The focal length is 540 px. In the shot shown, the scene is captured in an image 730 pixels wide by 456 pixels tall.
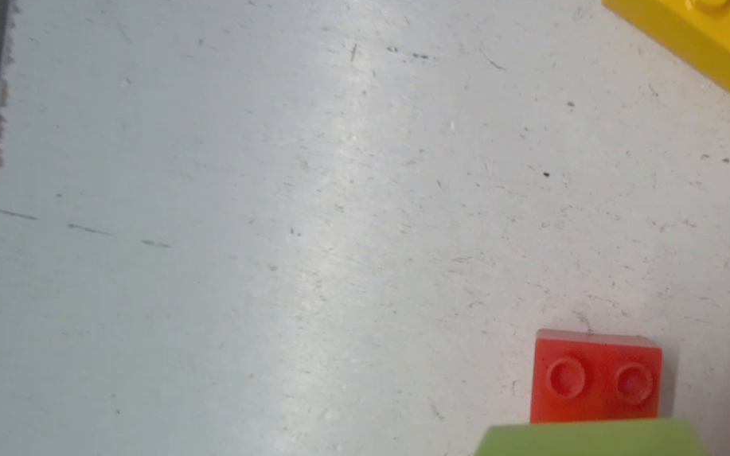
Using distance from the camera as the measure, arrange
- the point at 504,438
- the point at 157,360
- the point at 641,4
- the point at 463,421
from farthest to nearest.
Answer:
the point at 157,360
the point at 463,421
the point at 641,4
the point at 504,438

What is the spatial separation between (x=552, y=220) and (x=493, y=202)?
0.017 metres

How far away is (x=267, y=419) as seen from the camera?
0.159 m

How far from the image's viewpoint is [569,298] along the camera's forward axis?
13.8 centimetres

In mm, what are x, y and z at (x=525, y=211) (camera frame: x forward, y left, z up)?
(143, -44, 5)

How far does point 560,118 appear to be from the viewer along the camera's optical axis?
14.1cm

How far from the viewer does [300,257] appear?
158 mm

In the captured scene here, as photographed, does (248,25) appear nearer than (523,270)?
No

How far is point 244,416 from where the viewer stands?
0.160m

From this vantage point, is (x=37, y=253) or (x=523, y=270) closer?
(x=523, y=270)

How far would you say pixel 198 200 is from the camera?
0.544ft

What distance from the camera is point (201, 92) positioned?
167 millimetres

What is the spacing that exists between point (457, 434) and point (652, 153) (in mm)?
92

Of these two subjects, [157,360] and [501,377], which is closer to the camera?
[501,377]

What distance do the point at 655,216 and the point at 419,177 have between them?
6.6 centimetres

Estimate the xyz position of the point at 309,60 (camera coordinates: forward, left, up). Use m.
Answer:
(0.160, 0.012, 0.041)

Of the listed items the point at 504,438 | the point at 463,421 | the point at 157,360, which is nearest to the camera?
the point at 504,438

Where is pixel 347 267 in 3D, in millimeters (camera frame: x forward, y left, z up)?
(155, 3, -11)

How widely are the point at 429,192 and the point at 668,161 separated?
0.067m

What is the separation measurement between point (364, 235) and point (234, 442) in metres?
0.063

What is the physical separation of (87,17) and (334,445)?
0.122 meters

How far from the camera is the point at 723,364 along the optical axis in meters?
0.126

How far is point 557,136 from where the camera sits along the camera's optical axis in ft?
0.463
